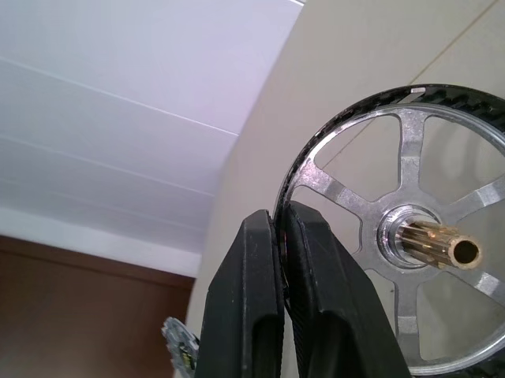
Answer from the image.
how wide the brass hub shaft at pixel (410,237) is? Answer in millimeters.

11

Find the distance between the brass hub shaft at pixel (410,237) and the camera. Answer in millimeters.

86

